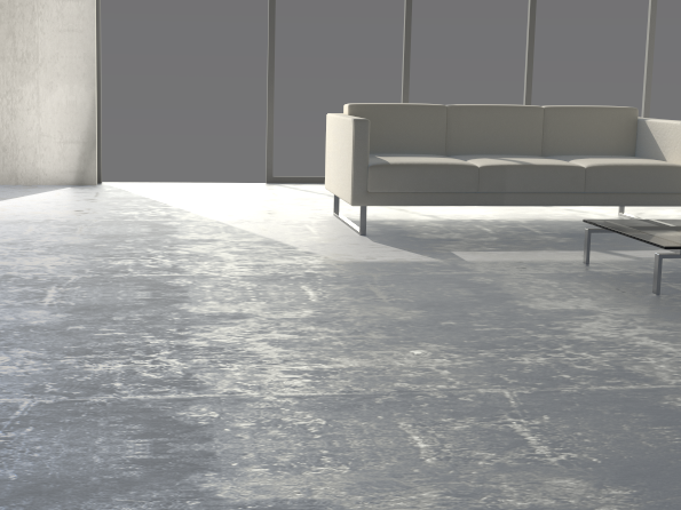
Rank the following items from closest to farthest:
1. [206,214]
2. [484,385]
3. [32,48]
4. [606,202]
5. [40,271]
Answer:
1. [484,385]
2. [40,271]
3. [606,202]
4. [206,214]
5. [32,48]

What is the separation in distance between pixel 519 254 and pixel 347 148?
1.07 metres

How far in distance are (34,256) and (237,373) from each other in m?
1.95

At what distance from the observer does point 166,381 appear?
2.63 meters

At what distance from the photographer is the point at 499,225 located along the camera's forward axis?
5.67 metres

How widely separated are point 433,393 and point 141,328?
1027 millimetres

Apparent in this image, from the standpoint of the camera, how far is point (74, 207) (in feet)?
19.6

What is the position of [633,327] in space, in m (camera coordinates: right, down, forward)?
(0.95, 0.23, 3.39)

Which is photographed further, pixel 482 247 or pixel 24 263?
pixel 482 247

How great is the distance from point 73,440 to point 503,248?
121 inches

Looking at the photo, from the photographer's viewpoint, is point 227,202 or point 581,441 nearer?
point 581,441

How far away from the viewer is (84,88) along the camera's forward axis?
7.08 metres

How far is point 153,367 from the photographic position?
108 inches

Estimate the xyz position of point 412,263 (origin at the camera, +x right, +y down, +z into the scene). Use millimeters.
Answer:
(310, 36, 4434)

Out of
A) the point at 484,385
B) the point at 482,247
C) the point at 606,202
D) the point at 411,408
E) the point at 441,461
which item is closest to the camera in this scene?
the point at 441,461

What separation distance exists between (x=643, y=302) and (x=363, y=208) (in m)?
1.75

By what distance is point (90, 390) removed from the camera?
2.53 metres

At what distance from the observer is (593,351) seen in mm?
3074

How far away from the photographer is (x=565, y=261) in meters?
4.60

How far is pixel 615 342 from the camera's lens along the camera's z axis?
319 centimetres

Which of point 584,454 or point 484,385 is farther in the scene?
point 484,385

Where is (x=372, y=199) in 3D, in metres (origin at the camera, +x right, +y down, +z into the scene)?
(0.16, -0.28, 5.15)

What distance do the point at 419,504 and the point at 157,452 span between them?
0.57 metres
